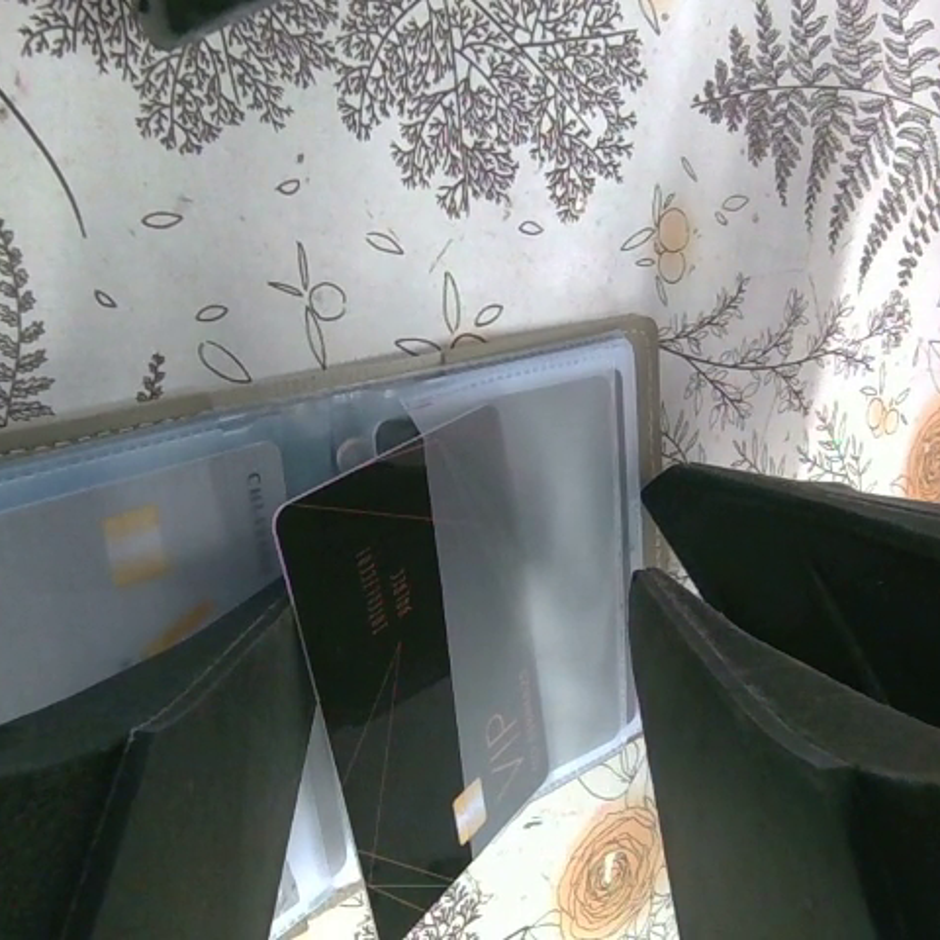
(1) Is the gap between the gripper fingertips and the grey-taupe bifold card holder located at (12,563) larger than 4 centimetres, measured in a straight line?
(A) Yes (B) No
Solution: A
(2) Seen from the wrist camera, is moving the dark card toward the grey-taupe bifold card holder located at (12,563) a move to the right or to the left?
(A) right (B) left
Solution: B
